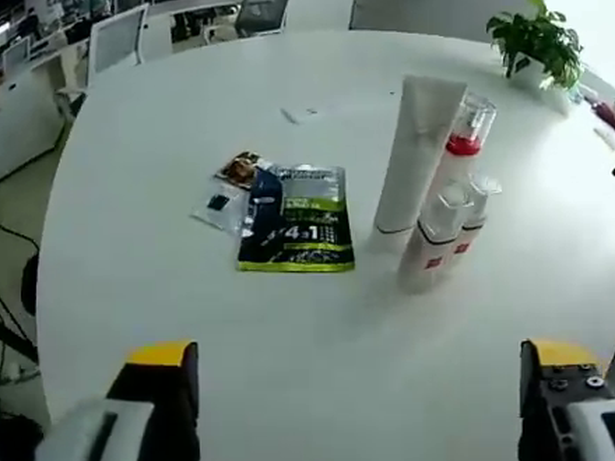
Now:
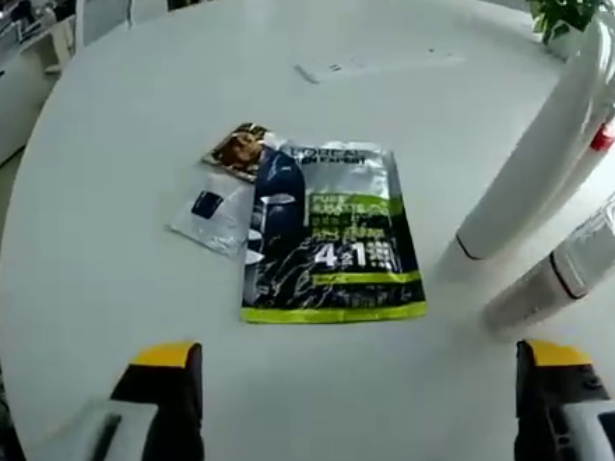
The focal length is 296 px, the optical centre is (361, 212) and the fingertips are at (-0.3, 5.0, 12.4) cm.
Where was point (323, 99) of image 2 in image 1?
[301, 135]
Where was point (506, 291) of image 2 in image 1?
[406, 253]
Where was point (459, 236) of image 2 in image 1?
[375, 219]
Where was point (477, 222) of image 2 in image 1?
[384, 208]
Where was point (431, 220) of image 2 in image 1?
[363, 212]
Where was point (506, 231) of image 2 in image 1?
[401, 212]
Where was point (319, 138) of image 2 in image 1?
[294, 163]
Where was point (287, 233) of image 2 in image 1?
[269, 220]
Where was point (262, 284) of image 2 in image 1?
[251, 248]
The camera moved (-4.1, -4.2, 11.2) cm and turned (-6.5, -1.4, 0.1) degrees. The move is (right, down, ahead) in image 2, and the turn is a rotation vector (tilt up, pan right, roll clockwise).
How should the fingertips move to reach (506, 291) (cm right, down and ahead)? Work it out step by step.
Same point in image 1: (406, 253)
Lens distortion: too large to triangulate
Estimated depth: about 16.3 cm
Right of the camera: about 9.0 cm
Down from the camera: about 4.9 cm
From the fingertips = (right, down, depth) - fingertips = (9.0, 4.9, 16.3) - (-0.3, 5.0, 12.4) = (9.3, -0.1, 3.9) cm
Is that point where the fingertips would close? no
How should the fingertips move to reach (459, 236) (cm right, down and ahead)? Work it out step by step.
Same point in image 1: (375, 219)
Lens distortion: small
With the camera's turn undone = (375, 219) rotated by (6.5, 1.4, -0.1) degrees = (382, 185)
Parallax in x = 382 - 459 = -77 px
Pixels from centre = 382 - 361 = 21 px
Depth = (focal length * move right - pixels from centre * move ahead) / parallax = (296 * (-4.1) - 21 * 11.2) / (-77) = (-1213.6 - 235.2) / (-77) = -1448.8 / (-77) = 18.8 cm
Right of the camera: about 6.4 cm
Down from the camera: about 1.6 cm
From the fingertips = (right, down, depth) - fingertips = (6.4, 1.6, 18.8) - (-0.3, 5.0, 12.4) = (6.7, -3.4, 6.4) cm
Is that point where the fingertips would close? no
